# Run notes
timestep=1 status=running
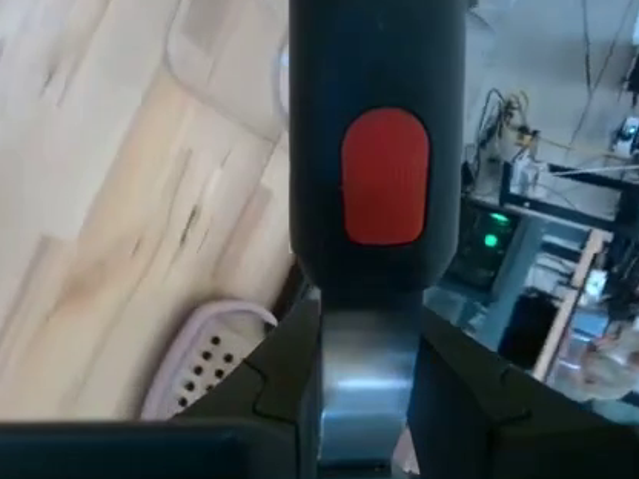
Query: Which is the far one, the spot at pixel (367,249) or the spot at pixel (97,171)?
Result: the spot at pixel (97,171)
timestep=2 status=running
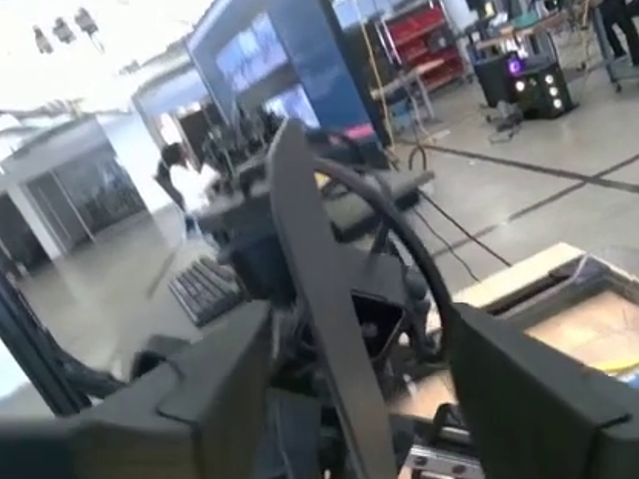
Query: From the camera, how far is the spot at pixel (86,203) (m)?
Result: 4.679 metres
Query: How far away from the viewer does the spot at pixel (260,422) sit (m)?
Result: 0.092 metres
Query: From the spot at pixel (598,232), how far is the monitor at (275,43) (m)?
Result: 2.323 metres
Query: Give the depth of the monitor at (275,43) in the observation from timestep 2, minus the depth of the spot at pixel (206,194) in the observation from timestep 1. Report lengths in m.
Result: 0.593 metres
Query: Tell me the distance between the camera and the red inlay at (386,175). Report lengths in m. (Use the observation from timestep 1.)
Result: 0.069 metres
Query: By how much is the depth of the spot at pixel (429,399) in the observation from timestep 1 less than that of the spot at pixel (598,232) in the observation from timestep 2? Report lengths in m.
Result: 2.574 metres
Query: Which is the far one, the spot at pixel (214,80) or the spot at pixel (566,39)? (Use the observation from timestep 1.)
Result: the spot at pixel (566,39)
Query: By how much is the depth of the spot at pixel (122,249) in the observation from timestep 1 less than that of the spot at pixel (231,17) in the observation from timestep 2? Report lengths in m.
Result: 0.717 metres
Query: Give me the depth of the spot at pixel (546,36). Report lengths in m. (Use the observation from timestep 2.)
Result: 5.031 metres
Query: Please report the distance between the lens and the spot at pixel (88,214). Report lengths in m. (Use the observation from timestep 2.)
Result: 4.709 metres
